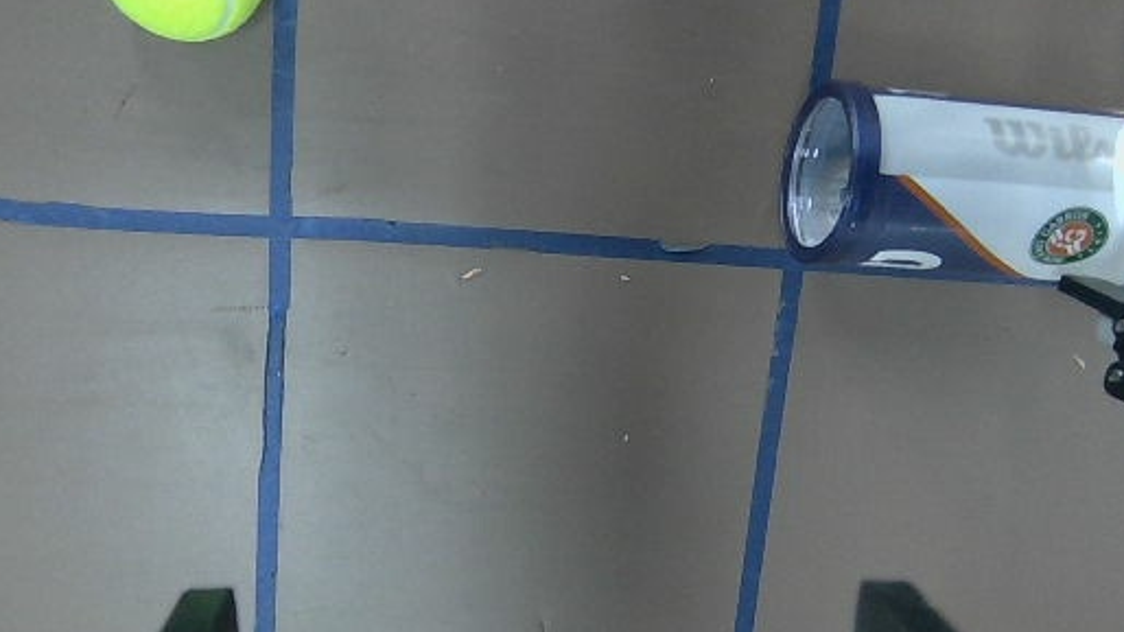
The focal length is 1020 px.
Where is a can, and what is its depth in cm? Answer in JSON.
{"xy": [904, 182], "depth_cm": 39.9}
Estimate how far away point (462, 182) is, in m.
0.464
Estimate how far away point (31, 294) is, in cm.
46.4
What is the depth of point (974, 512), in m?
0.512
